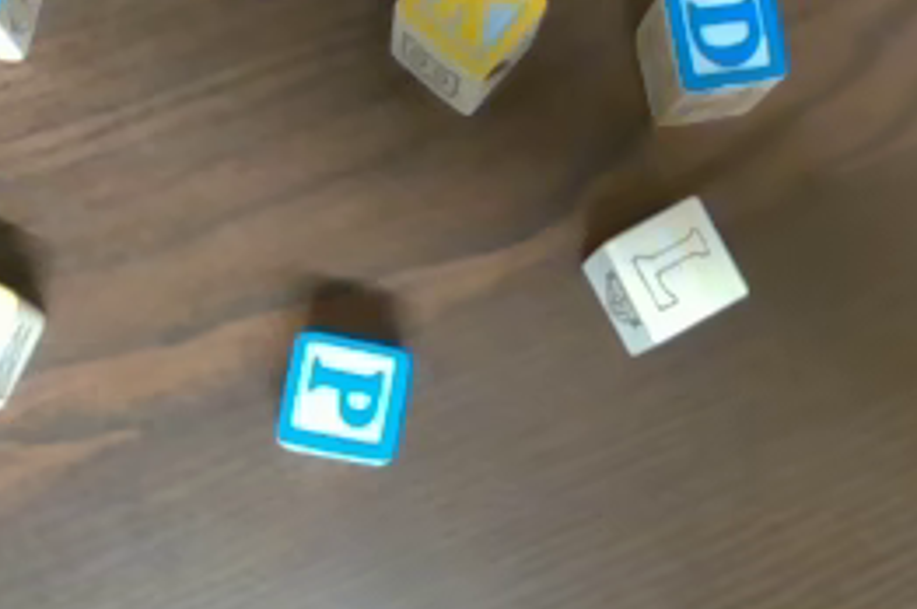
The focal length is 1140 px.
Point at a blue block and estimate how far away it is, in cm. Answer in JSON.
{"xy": [344, 397], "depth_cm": 29.3}
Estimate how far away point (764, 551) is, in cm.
33.8
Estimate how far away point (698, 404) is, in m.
0.338
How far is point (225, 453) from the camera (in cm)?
31.9
